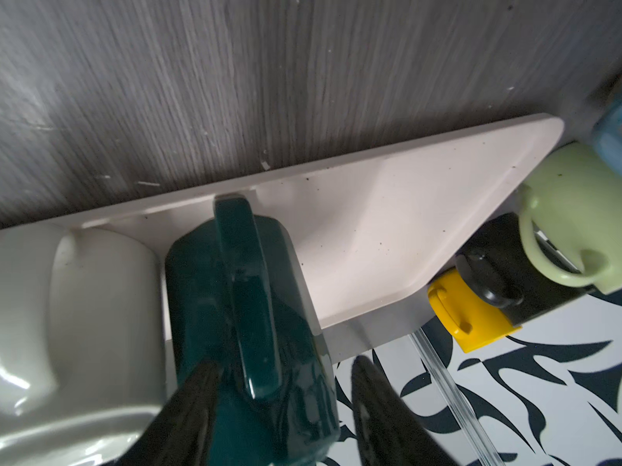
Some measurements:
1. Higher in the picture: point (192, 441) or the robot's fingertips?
In the picture, the robot's fingertips appear higher than point (192, 441).
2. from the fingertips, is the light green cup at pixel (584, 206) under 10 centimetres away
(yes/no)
No.
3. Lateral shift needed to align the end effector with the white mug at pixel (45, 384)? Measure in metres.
Roughly 0.072 metres to the left for the white mug at pixel (45, 384).
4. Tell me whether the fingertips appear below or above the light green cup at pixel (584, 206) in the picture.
The fingertips appear below the light green cup at pixel (584, 206) in the picture.
